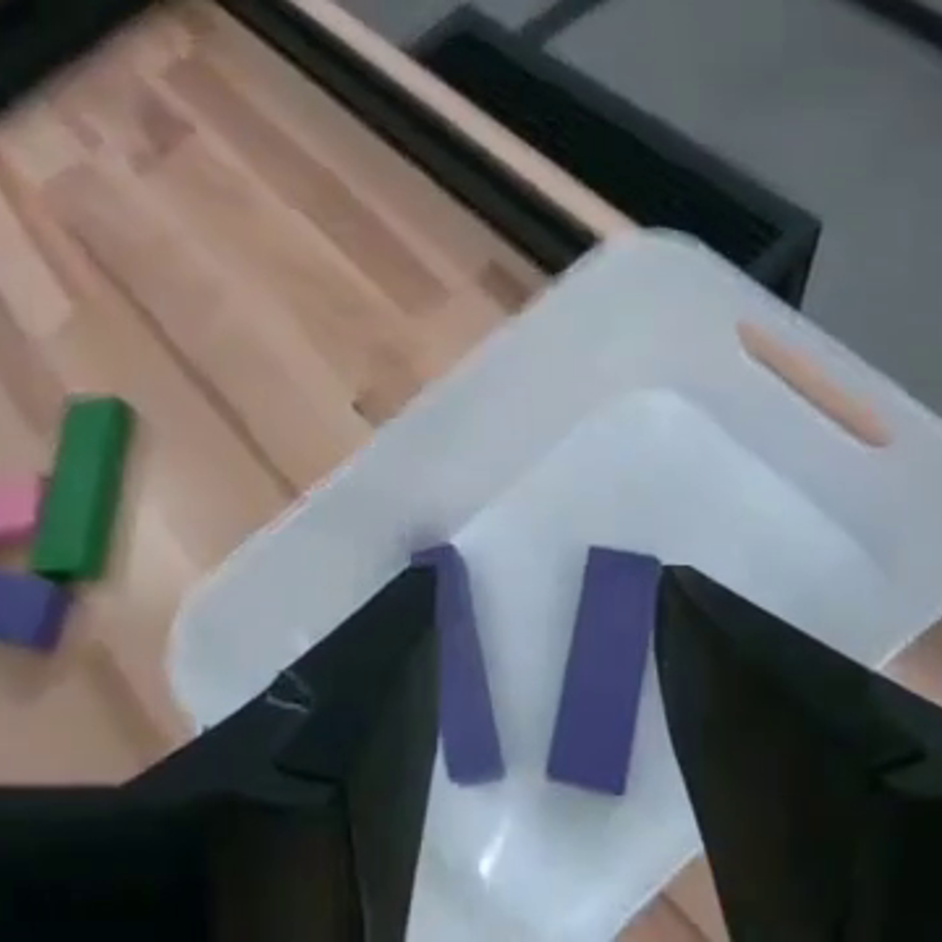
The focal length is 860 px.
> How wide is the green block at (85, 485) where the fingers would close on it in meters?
0.028 meters
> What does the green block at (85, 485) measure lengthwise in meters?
0.075 meters
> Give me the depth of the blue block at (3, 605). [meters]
0.321 meters
